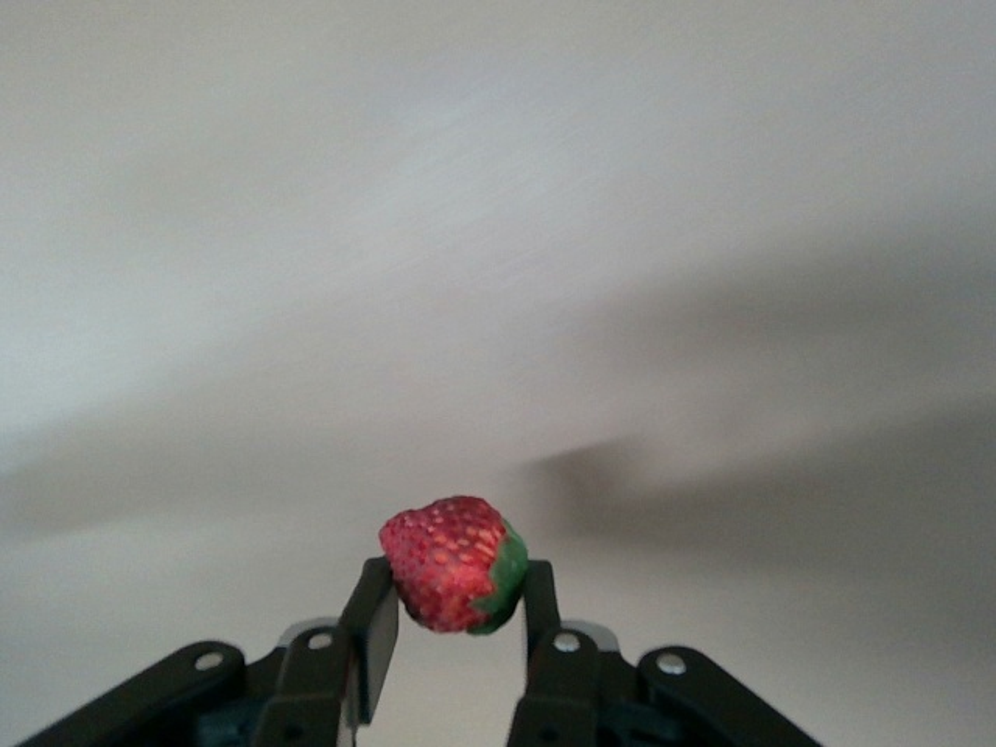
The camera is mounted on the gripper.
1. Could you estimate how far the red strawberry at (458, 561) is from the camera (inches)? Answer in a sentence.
In this image, the depth of the red strawberry at (458, 561) is roughly 5.4in.
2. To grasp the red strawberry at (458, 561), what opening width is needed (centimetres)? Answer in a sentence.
For the red strawberry at (458, 561), the width is 3.1cm.
